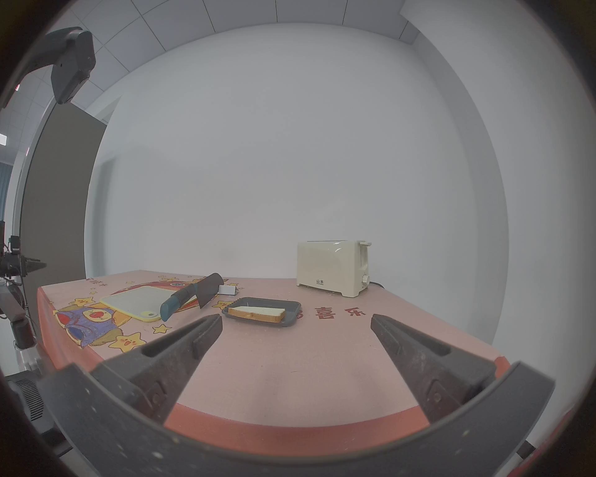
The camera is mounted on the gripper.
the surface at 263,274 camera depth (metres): 0.68
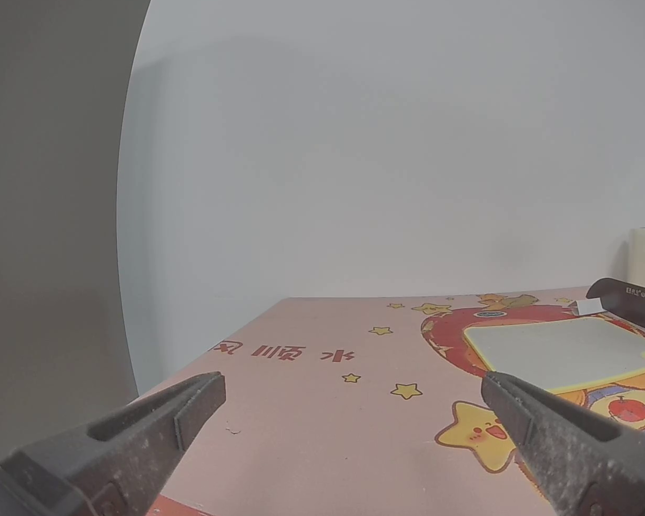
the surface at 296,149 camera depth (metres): 0.67
